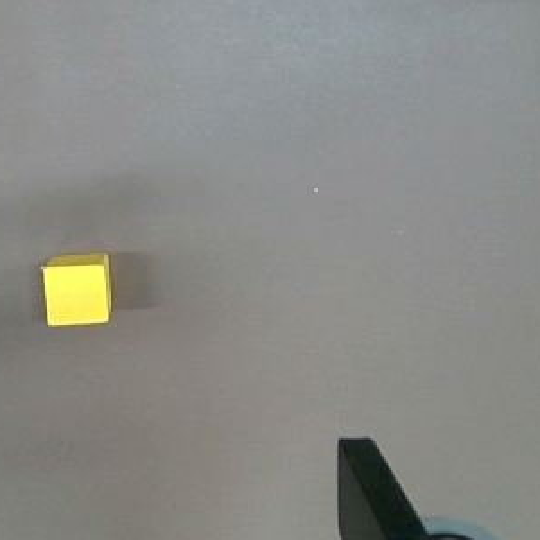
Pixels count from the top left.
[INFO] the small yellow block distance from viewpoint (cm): 56.0
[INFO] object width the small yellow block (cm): 5.3
